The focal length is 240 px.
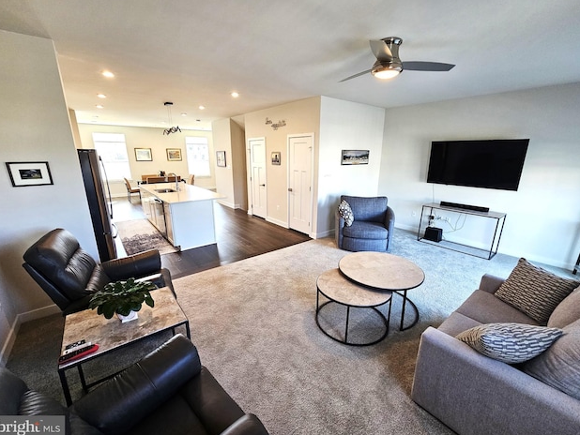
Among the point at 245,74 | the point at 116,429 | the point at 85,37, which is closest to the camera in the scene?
the point at 116,429

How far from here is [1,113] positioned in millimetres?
2208

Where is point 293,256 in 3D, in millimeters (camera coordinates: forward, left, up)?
(4032, -58, -650)

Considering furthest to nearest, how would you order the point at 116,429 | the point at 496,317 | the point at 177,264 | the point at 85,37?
1. the point at 177,264
2. the point at 85,37
3. the point at 496,317
4. the point at 116,429

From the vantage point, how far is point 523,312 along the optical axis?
1854 millimetres

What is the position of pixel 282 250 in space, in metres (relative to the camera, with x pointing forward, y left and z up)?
(4.27, 0.12, -0.59)

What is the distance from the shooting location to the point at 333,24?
6.23 feet

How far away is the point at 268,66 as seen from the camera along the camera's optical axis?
283cm

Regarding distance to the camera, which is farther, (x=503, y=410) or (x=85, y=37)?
(x=85, y=37)

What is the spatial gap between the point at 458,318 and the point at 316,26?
8.45 feet

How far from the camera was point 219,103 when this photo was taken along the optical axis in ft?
16.3

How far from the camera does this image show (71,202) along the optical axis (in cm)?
263

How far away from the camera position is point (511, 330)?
1270mm

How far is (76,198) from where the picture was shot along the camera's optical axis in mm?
2647

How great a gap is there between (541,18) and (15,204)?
4.77m

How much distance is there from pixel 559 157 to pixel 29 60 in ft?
21.6

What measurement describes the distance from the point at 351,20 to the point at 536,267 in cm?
248

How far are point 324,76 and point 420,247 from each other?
3.41 m

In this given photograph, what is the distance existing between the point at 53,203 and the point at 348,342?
10.9 ft

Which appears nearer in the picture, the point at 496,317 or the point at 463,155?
the point at 496,317

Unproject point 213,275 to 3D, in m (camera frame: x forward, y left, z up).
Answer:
(3.40, 1.08, -0.81)

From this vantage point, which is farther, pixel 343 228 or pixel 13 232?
pixel 343 228

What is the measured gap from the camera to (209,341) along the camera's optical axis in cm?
222
